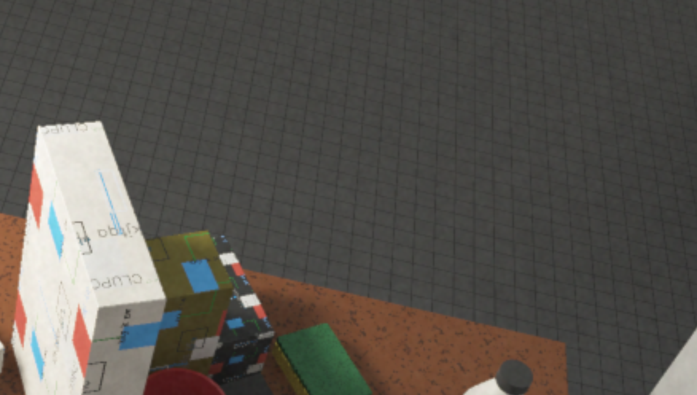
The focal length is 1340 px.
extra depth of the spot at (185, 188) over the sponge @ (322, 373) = 1.08 metres
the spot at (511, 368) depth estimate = 1.17 metres
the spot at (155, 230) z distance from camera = 2.33 metres
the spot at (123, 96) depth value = 2.54 metres
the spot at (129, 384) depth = 1.07 metres
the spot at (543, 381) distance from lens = 1.44 metres
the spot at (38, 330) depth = 1.17 metres
